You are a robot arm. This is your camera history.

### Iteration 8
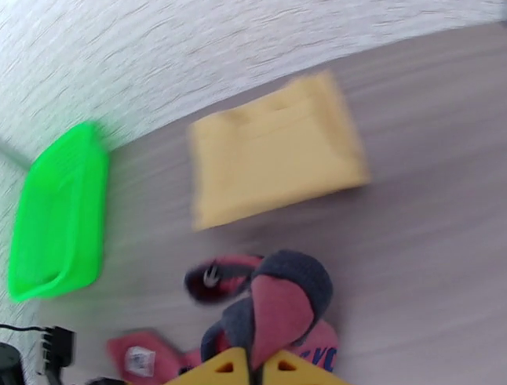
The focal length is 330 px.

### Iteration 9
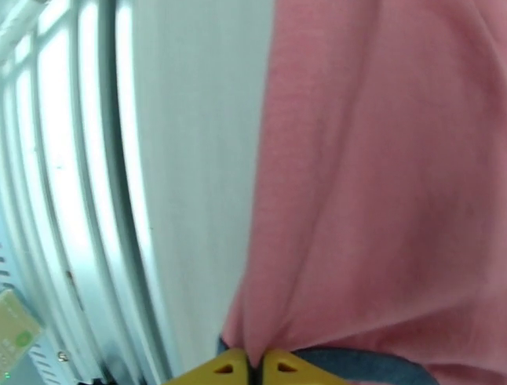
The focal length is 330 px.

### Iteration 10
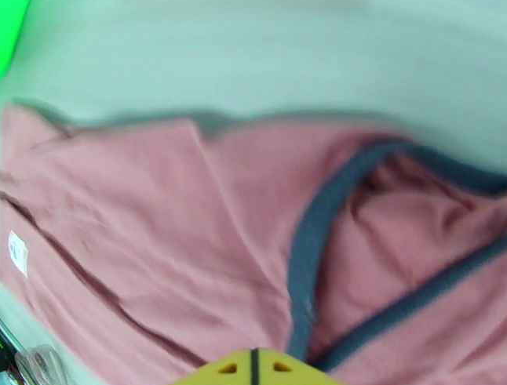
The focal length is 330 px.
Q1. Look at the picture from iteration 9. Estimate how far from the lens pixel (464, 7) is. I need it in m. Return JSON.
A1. {"answer_m": 0.108}

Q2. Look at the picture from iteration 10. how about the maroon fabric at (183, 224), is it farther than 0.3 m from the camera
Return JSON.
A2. {"answer": false}

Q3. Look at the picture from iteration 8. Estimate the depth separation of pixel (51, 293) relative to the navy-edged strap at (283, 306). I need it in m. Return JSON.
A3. {"answer_m": 0.415}

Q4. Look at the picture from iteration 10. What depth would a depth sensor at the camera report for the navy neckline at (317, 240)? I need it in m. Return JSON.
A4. {"answer_m": 0.171}

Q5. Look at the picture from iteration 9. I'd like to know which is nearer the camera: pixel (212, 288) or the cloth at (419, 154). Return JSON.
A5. {"answer": "cloth at (419, 154)"}

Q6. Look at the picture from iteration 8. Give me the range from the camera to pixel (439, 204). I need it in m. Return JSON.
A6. {"answer_m": 0.356}

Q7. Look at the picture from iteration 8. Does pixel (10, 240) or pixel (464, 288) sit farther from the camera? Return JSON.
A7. {"answer": "pixel (10, 240)"}

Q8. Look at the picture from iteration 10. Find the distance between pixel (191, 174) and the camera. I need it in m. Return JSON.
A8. {"answer_m": 0.213}

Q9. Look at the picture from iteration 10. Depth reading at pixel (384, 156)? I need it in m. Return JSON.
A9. {"answer_m": 0.160}

